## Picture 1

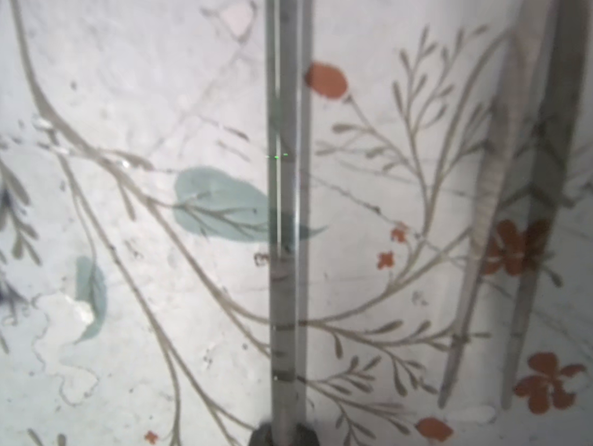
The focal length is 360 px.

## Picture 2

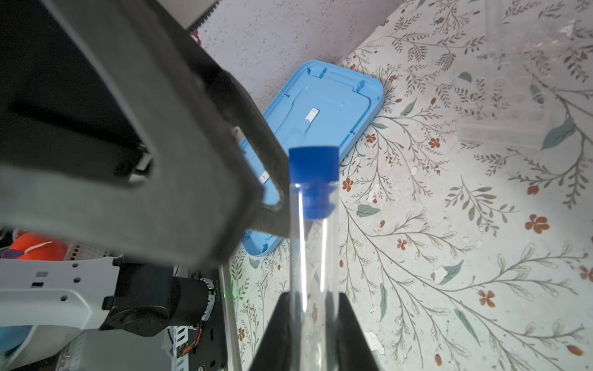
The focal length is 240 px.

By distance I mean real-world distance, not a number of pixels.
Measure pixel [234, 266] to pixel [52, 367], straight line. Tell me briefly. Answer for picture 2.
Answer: 63.4 cm or so.
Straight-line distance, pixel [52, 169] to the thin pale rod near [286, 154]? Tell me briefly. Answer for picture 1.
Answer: Close to 4.9 cm.
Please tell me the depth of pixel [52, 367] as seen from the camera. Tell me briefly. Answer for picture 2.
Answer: Approximately 68.8 cm.
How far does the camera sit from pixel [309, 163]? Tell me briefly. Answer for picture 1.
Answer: The camera is 7.4 cm from pixel [309, 163].
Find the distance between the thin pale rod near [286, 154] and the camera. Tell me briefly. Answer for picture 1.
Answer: About 7.3 cm.
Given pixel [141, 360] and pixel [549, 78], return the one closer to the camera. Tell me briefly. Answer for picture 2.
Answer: It looks like pixel [549, 78] is nearer.
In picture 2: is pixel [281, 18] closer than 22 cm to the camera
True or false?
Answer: False.
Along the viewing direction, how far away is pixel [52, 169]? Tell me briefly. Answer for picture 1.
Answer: It's roughly 7.4 cm from the lens.
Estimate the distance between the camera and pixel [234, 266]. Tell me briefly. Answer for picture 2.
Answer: Estimated at 43.3 cm.
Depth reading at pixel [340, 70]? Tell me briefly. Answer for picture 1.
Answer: Estimated at 6.9 cm.
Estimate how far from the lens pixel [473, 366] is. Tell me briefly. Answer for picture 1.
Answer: Depth: 8.6 cm.
